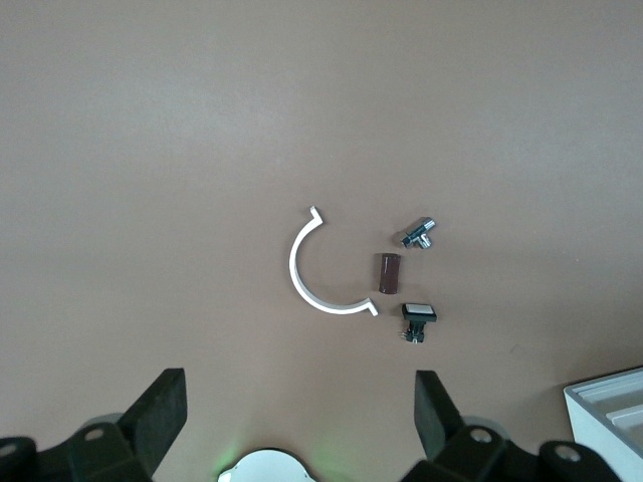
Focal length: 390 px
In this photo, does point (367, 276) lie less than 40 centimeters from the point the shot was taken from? No
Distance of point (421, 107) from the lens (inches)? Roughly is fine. The depth of point (421, 107) is 23 inches.
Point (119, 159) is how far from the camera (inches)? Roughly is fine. The distance between the lens and point (119, 159) is 24 inches.
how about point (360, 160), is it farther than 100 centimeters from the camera No
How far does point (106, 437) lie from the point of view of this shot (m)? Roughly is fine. Point (106, 437) sits 0.10 meters from the camera.
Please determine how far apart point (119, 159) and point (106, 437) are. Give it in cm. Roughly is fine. The distance separating point (119, 159) and point (106, 437) is roughly 60 centimeters.
